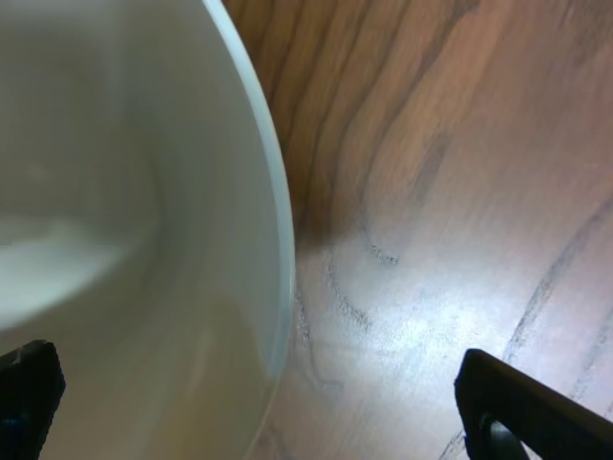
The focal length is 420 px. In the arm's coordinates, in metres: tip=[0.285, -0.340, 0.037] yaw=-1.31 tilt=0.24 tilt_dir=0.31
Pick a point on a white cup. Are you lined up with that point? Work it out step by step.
White cup: pixel (70, 206)
Going straight down, the gripper lands at: (254, 303)
Gap right in the image ≈ -0.061 m
Gap up in the image ≈ 0.033 m
Image right, in the arm's axes = (cos(yaw), sin(yaw)) = (cos(-1.31), sin(-1.31)) = (0.258, -0.966)
Image up, in the arm's axes = (-sin(yaw), cos(yaw)) = (0.966, 0.258)
Move = gap right × image right + gap up × image up = -0.061 × (0.258, -0.966) + 0.033 × (0.966, 0.258) = (0.016, 0.067) m
New position = tip + move = (0.285, -0.340) + (0.016, 0.067) = (0.301, -0.273) m
Distance to move = √(0.016² + 0.067²) = 0.069 m
Lined up (within 0.02 m)? 0.069 ≥ 0.02, so no
